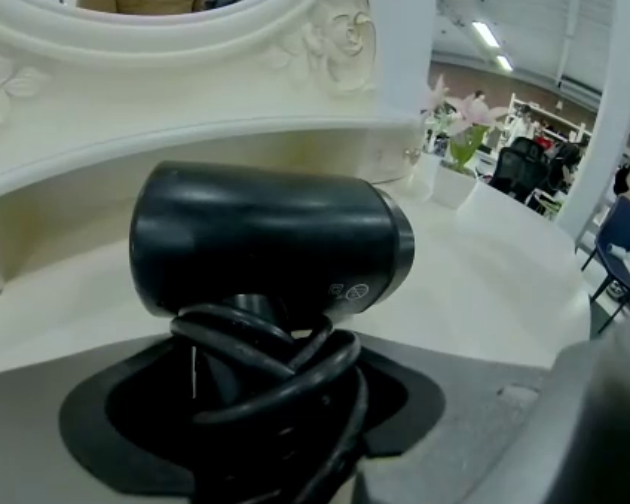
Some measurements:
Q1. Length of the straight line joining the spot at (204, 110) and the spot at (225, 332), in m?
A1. Approximately 0.224 meters

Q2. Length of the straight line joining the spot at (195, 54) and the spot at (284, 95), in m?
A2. Approximately 0.123 meters

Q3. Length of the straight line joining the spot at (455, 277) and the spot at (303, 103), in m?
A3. Approximately 0.266 meters

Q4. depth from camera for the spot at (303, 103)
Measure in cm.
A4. Approximately 26.3 centimeters

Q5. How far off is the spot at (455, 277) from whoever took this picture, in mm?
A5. Approximately 189 millimeters

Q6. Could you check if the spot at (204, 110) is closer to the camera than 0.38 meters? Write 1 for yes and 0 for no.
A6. 1

